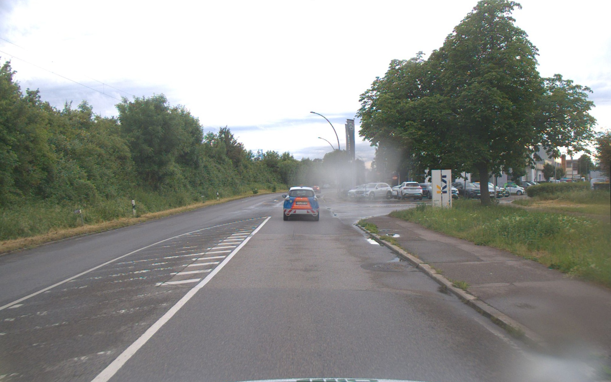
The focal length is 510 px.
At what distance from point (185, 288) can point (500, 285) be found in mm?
4749

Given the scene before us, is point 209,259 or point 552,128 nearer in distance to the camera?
point 209,259

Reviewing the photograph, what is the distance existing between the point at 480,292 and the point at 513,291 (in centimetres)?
45

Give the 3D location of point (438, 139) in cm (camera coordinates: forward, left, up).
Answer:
(3114, -779, 277)

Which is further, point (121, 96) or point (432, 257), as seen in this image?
point (121, 96)

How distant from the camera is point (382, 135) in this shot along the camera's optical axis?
86.9ft

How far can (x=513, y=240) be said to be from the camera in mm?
12331

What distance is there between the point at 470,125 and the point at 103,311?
893 inches

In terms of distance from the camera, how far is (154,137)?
133 feet

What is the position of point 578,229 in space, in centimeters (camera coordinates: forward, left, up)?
(1423, -741, -109)

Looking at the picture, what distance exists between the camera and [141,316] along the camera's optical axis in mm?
6094

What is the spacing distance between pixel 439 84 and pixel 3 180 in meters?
21.8

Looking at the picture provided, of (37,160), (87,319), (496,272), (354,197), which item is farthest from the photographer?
(354,197)

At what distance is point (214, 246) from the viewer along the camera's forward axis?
1317 centimetres

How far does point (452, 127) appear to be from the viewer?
25788 millimetres

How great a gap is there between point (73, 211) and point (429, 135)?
58.4 ft

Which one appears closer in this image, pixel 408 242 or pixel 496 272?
pixel 496 272

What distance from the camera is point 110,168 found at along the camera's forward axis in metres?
33.8

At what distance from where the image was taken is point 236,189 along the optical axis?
73874 mm

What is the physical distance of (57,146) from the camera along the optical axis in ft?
100

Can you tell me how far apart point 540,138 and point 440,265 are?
19259 mm

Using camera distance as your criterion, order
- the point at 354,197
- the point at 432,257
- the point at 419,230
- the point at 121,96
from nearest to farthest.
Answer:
the point at 432,257
the point at 419,230
the point at 121,96
the point at 354,197

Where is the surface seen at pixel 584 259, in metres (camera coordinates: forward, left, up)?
(8.60, -4.57, -1.15)
